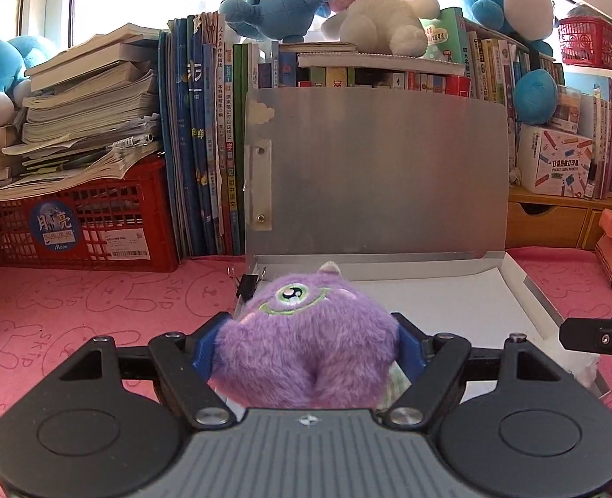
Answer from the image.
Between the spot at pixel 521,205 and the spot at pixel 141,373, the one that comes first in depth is the spot at pixel 141,373.
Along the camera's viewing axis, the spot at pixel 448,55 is 35cm out.
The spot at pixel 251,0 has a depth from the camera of 31cm.
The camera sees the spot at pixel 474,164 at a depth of 34cm.
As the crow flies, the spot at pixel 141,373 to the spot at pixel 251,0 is 41cm.
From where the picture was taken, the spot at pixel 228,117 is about 33cm away.
